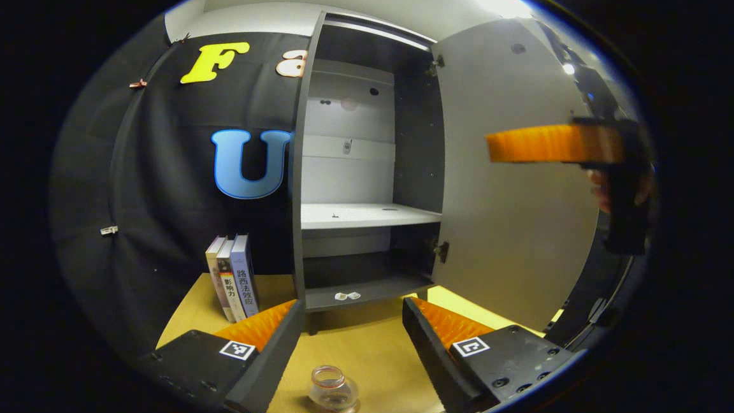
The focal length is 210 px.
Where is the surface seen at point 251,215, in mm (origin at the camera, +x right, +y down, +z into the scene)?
(-439, 39, 692)

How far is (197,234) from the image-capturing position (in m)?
0.59

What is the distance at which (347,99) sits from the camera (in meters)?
0.64

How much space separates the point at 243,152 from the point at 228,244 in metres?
0.43

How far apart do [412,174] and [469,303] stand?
1.783ft

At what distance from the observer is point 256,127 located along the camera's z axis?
2.166 ft

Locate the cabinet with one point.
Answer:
[364,183]

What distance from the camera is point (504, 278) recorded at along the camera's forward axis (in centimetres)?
31.7

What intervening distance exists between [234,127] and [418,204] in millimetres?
752

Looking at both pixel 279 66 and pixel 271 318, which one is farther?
pixel 279 66

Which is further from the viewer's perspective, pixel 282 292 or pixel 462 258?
pixel 282 292

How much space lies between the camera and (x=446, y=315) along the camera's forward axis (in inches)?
4.32

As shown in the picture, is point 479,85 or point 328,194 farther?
point 328,194

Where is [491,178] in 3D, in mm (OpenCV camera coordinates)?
(255, -64, 357)

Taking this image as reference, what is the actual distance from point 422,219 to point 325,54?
0.72m

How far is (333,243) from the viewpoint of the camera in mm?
677

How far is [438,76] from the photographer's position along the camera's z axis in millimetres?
450

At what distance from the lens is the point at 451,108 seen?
43.1cm
